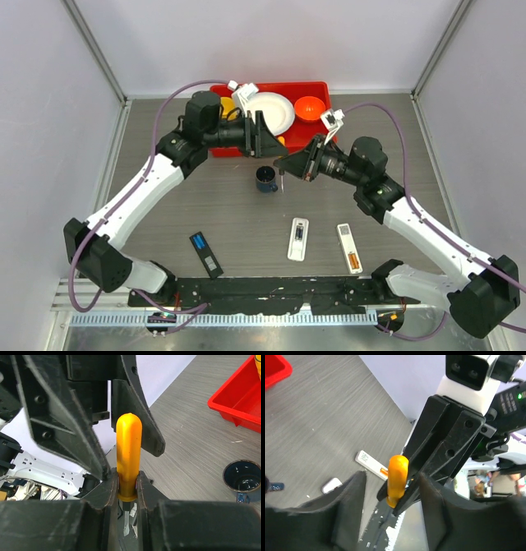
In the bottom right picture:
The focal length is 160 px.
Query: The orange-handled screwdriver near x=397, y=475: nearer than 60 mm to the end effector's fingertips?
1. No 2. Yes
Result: 2. Yes
